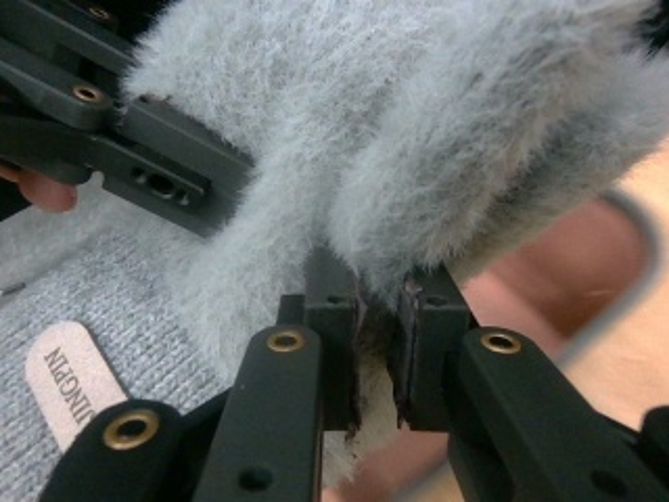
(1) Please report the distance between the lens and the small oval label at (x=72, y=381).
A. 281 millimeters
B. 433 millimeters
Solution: A
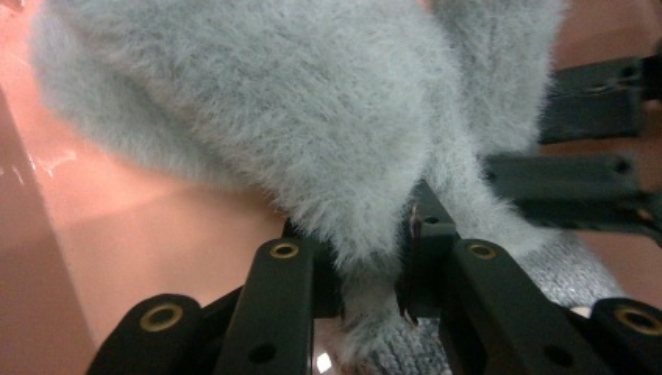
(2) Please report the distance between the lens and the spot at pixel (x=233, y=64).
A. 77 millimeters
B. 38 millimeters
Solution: A
